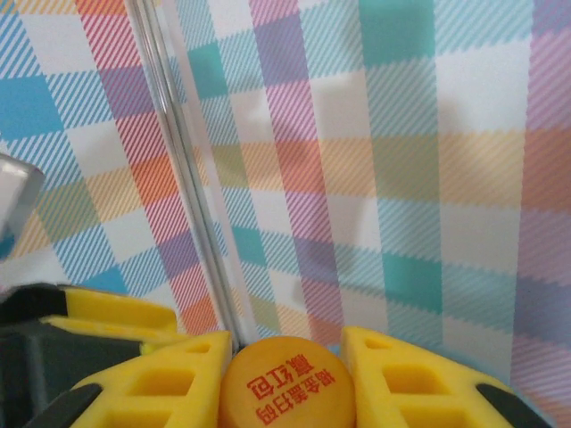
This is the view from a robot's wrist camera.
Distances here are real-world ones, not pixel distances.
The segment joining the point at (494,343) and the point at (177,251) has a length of 60.9 centimeters.
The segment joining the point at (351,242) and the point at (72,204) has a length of 48.3 centimeters.
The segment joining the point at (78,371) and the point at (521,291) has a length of 47.3 centimeters.
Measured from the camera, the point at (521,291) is 42.1 centimeters away.
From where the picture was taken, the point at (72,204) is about 60.6 centimeters away.
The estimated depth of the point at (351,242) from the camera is 56.4 centimeters.
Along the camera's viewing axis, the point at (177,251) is 77.7 centimeters out.
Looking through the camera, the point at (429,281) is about 49.9 centimeters away.
